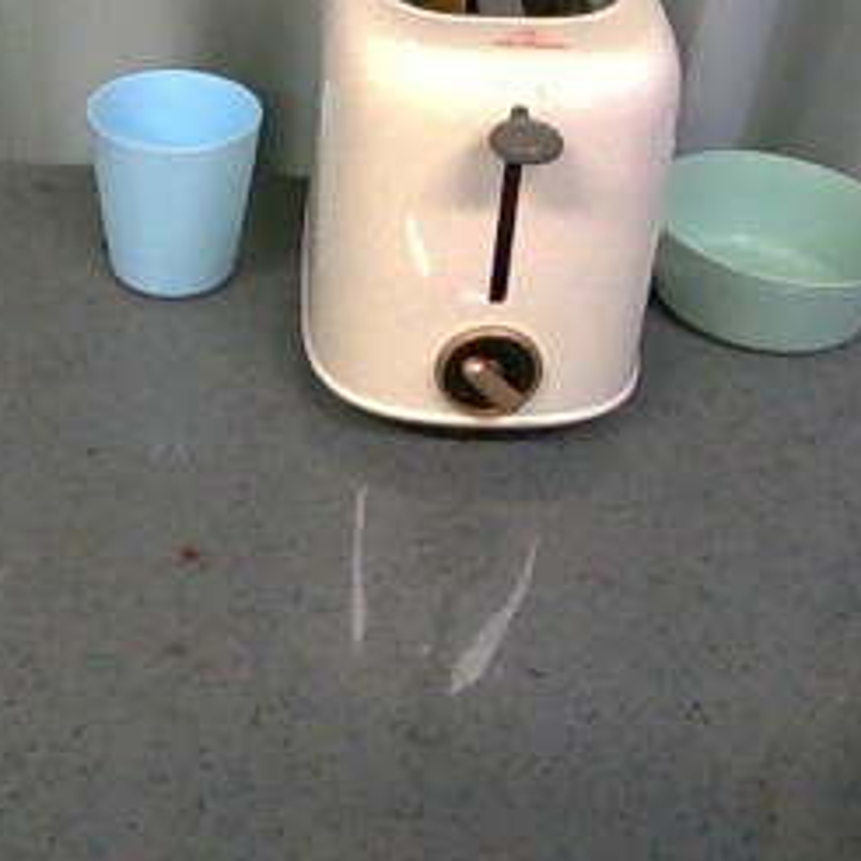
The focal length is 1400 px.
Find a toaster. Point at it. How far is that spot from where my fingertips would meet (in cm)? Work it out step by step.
Where the fingertips would meet: at (376, 564), depth ≈ 10.2 cm
Toaster: at (502, 134), depth ≈ 46.5 cm
Forward = object depth − fingertip depth = 46.5 − 10.2 = 36.3 cm
Right of the fingertips ≈ 7.4 cm
Down from the fingertips ≈ -6.6 cm
Distance = √(forward² + right² + down²) = √(36.3² + 7.4² + (-6.6)²) = 37.6 cm
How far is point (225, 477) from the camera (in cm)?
54.2
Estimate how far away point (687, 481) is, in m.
0.550
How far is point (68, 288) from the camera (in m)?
0.657
